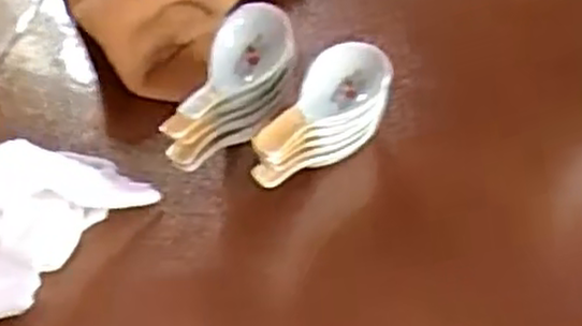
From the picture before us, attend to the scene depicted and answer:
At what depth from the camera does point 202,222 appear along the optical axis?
47.5cm

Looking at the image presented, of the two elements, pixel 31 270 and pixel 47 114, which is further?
pixel 47 114

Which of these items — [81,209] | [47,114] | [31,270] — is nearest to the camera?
[31,270]

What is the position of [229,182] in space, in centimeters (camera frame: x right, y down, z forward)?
(-3.9, 1.3, 49.8)

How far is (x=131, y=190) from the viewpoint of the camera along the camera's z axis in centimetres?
48.5

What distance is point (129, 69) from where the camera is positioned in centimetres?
53.2

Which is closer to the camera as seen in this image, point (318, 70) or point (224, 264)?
point (224, 264)

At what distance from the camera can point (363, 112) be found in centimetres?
48.1

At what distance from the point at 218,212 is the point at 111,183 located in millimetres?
66

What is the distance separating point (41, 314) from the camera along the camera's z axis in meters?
0.436

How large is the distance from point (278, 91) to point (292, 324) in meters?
0.158

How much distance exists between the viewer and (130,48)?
0.526 metres

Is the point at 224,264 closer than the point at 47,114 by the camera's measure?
Yes

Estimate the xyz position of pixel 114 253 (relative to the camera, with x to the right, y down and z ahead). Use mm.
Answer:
(-104, 54, 466)

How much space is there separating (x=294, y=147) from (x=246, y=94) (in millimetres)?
66

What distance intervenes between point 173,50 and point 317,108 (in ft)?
0.416

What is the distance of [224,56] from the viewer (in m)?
0.497

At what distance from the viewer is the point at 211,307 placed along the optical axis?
0.428m

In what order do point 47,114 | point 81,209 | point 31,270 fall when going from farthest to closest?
point 47,114, point 81,209, point 31,270

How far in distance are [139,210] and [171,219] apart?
0.020m

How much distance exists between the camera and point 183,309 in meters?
0.427

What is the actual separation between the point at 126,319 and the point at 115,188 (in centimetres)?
8.9

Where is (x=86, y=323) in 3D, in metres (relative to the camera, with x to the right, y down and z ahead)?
(-0.110, 0.086, 0.423)
